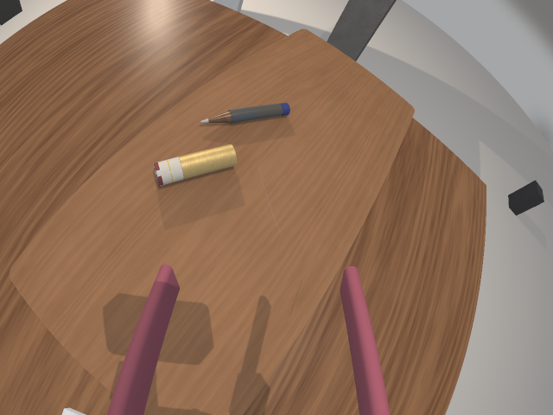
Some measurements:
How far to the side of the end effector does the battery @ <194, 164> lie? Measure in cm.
5.6 left

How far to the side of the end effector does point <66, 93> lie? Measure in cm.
21.0 left

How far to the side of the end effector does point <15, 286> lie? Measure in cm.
19.2 left

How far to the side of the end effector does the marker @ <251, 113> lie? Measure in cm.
1.9 left

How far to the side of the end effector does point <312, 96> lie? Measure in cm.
4.4 right

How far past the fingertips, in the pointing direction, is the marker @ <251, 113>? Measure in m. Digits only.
0.178

